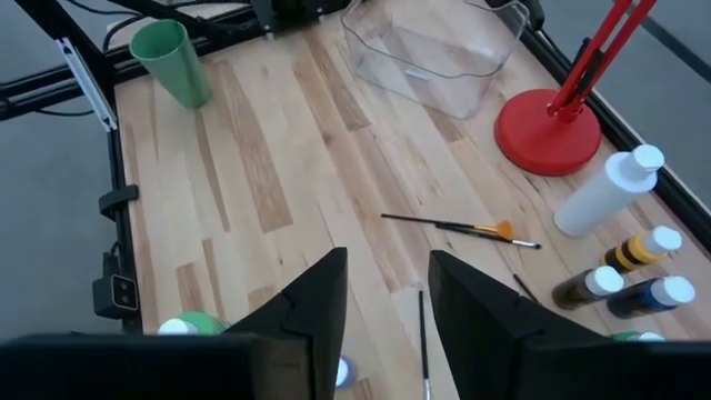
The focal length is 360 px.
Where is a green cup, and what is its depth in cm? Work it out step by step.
Position in the image: (161, 46)
Endpoints: (157, 81), (193, 47)
Apparent size = sqrt((193 - 157)^2 + (81 - 47)^2) = 50 px
Physical size: about 7.7 cm
Distance = focal length * physical size / apparent size = 360 * 7.7 / 50 = 55.4 cm
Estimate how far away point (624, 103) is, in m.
1.583
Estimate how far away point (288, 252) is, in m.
0.507
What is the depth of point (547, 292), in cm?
45.9
